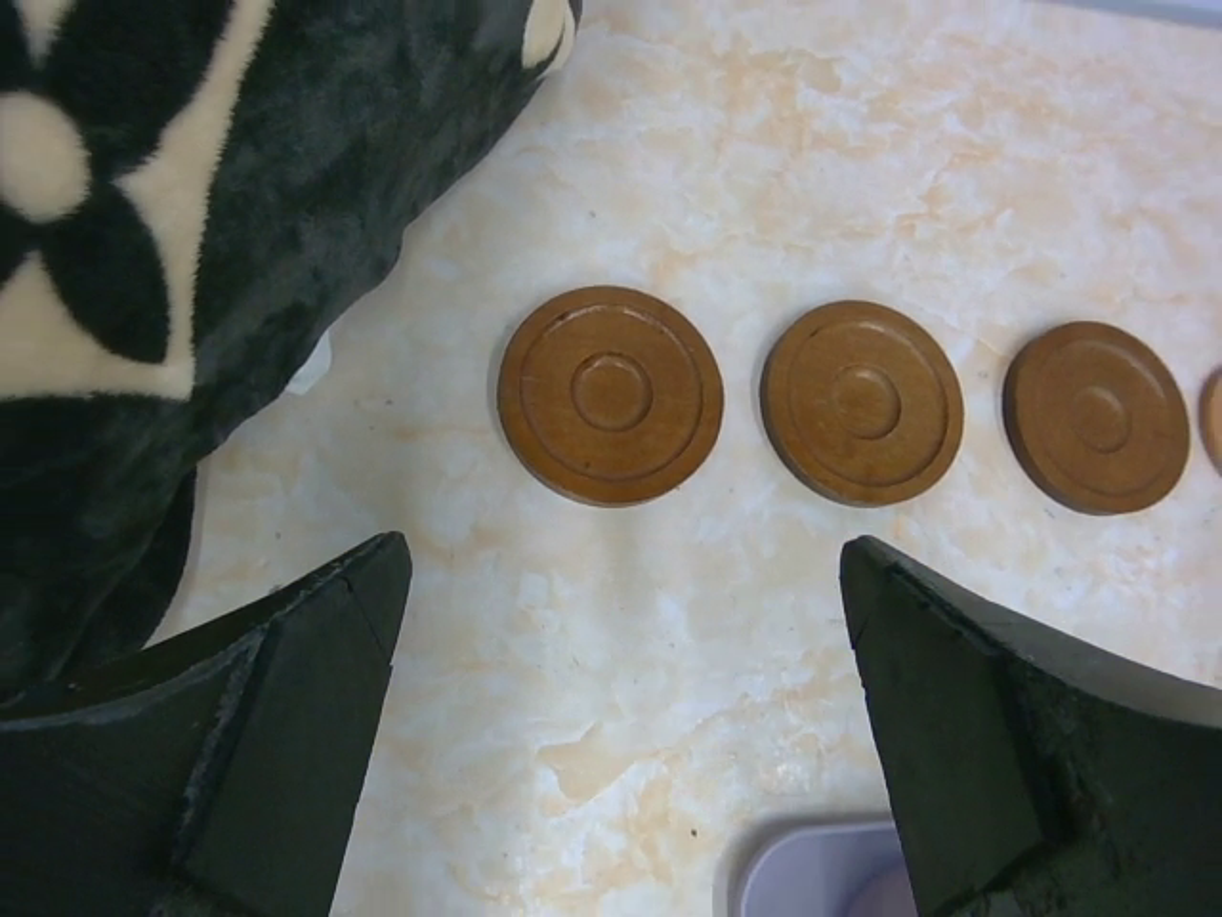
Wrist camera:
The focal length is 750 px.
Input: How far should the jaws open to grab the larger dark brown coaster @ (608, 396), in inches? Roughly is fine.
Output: 4 in
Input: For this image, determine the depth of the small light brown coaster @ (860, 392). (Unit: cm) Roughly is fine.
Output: 39 cm
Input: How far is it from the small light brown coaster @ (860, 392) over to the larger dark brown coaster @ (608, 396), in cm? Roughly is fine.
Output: 13 cm
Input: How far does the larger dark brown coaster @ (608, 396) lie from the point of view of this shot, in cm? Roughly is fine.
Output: 36 cm
